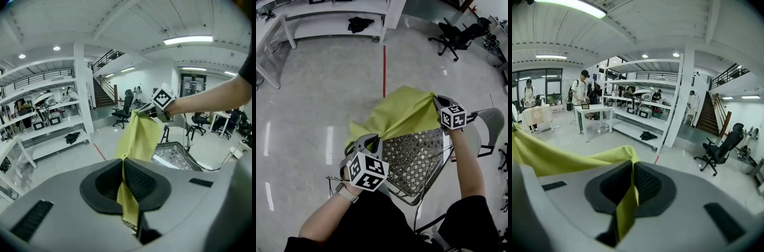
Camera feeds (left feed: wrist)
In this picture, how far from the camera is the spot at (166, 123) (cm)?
111.1
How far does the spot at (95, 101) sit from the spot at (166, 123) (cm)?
365.0
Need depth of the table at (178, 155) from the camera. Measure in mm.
536
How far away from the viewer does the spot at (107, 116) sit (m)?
2.488
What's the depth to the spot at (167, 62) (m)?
2.623
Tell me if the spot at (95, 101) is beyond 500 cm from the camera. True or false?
False.
